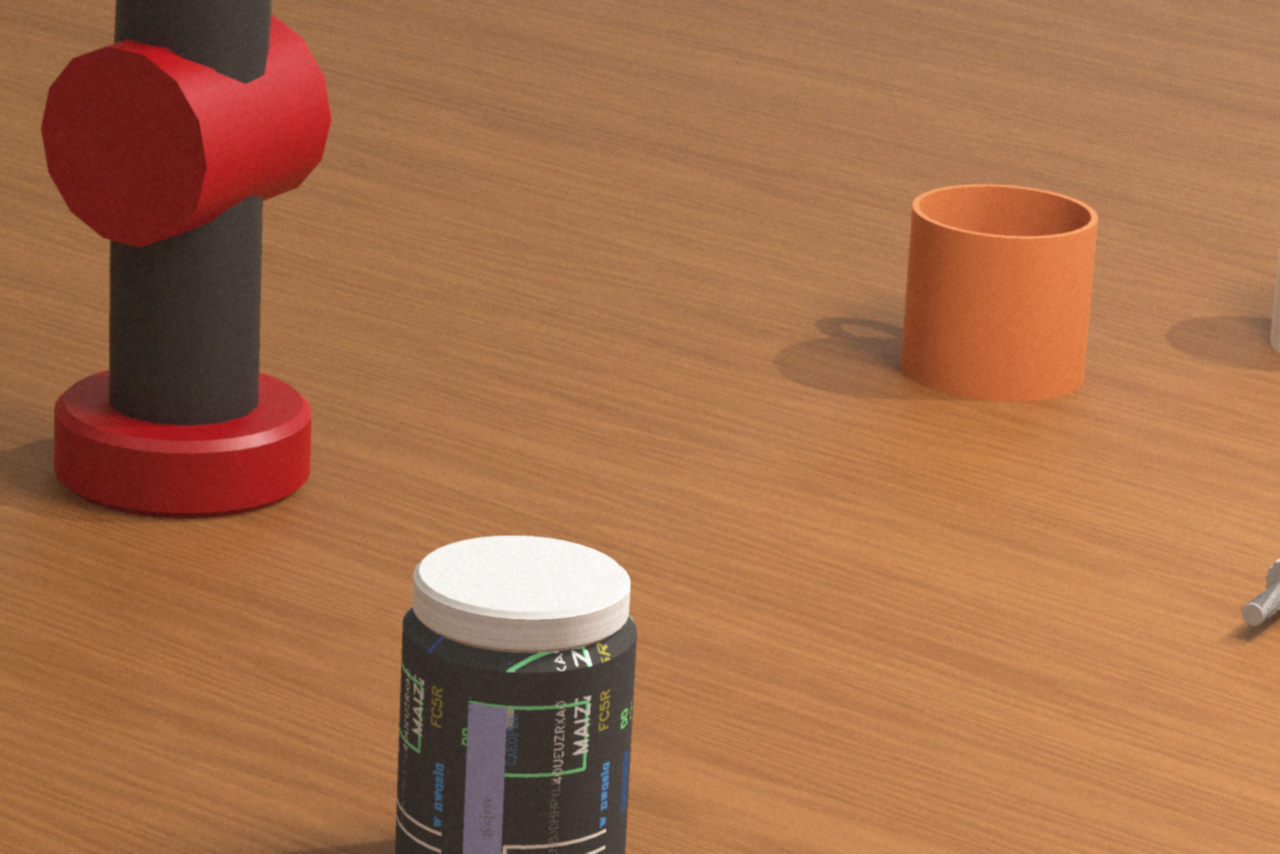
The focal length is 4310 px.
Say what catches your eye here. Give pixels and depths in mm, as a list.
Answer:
- mug (998,292): 2014 mm

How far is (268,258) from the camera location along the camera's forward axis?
2.186 m

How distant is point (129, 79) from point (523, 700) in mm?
438

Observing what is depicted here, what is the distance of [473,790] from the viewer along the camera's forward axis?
146.6 cm

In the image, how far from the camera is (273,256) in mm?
2190

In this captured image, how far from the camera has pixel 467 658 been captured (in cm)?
145.4

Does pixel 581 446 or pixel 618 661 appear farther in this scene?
pixel 581 446

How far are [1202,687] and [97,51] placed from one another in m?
0.522

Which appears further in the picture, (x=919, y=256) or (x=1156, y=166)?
(x=1156, y=166)

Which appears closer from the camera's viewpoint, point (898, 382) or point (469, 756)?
point (469, 756)

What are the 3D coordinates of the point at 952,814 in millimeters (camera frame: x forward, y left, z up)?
(1588, -115, -143)

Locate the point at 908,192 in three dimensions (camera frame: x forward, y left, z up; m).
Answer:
(2.356, -0.147, 0.128)

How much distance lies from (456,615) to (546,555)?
0.185ft

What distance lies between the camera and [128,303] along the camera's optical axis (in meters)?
1.831

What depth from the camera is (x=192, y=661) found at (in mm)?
1688

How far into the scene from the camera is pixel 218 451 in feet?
5.985

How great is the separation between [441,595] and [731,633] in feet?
0.999

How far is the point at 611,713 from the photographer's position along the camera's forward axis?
147.3 cm
